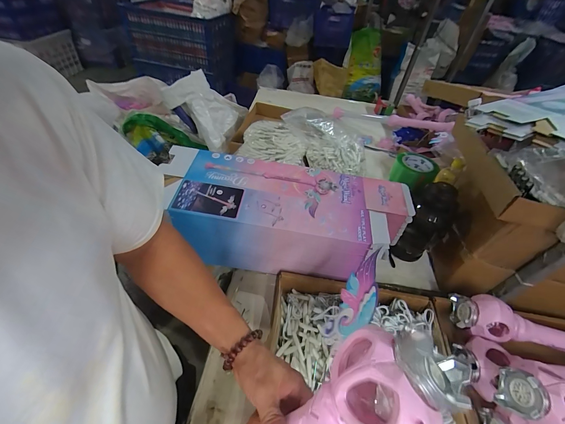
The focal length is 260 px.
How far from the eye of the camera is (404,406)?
7.69 inches

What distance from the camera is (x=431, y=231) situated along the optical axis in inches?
24.88

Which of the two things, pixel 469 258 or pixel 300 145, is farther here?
pixel 300 145

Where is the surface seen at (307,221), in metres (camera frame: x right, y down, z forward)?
(0.051, 0.019, 0.548)

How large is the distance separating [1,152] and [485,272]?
76.4 centimetres

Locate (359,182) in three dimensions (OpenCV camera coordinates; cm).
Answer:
(18.8, -7.1, 64.0)

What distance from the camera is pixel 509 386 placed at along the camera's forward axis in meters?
0.425

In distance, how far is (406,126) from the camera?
3.642 ft

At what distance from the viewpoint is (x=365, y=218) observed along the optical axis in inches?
22.86

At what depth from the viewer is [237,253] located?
61.2 centimetres

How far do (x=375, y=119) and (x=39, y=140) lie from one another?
121.6 cm

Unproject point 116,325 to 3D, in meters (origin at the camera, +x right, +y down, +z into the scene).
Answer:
(-0.150, 0.103, 0.236)

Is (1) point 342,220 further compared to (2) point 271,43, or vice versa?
(2) point 271,43

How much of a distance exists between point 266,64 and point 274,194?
2.382 metres

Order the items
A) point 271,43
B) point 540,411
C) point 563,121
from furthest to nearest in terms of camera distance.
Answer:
point 271,43, point 563,121, point 540,411

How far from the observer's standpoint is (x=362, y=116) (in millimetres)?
1216

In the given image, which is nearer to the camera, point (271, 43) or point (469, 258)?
point (469, 258)

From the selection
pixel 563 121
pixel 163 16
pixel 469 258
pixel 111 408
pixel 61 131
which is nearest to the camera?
pixel 61 131

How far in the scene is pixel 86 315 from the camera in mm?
201

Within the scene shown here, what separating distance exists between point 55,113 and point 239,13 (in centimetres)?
275.9

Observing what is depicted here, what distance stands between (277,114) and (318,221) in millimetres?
801

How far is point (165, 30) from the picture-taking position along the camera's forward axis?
2.219 metres

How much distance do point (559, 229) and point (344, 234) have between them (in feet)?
1.164
